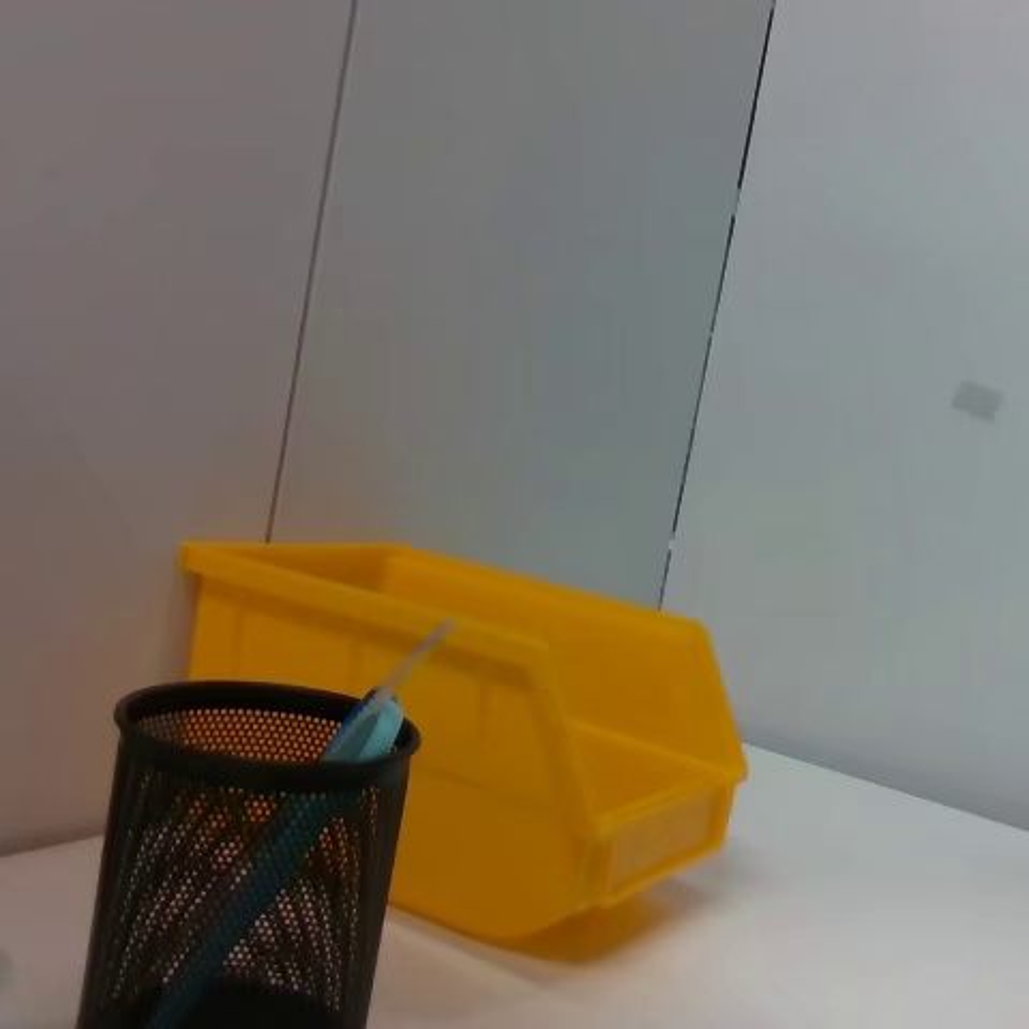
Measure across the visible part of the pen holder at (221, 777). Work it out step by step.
True span ≈ 7.4 cm
Opposite edges: (103, 847), (389, 882)
Apparent span = √((389 - 103)² + (882 - 847)²) = 288 px
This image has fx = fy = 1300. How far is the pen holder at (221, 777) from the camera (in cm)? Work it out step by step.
Depth = focal length · true span / apparent span = 1300 · 7.4 / 288 = 33.4 cm
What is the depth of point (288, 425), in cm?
57.8
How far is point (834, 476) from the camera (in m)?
0.875
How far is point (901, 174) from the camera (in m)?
0.859
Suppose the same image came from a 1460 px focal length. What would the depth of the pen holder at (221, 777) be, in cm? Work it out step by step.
Depth = focal length · true span / apparent span = 1460 · 7.4 / 288 = 37.5 cm
